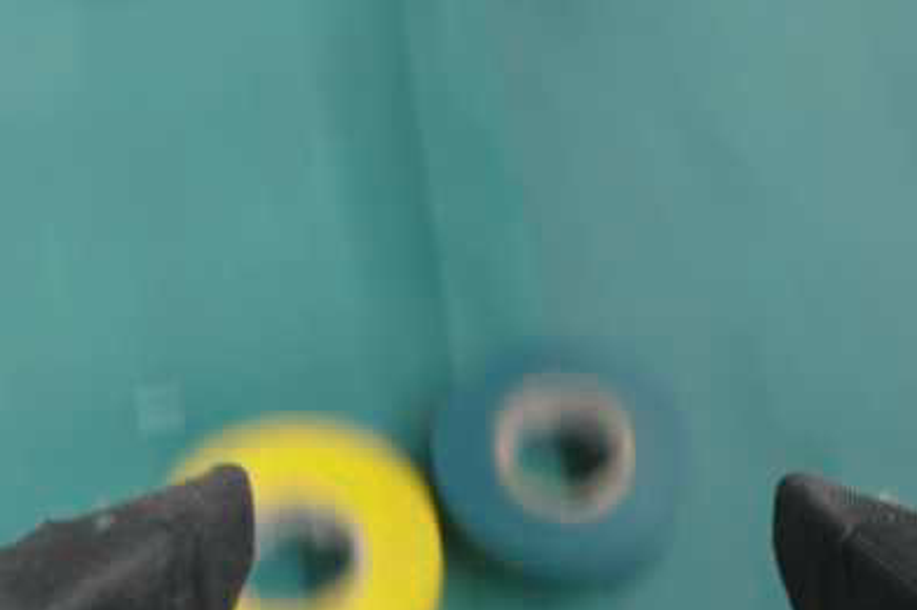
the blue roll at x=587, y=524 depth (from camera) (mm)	395
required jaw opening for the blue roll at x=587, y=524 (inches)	2.7
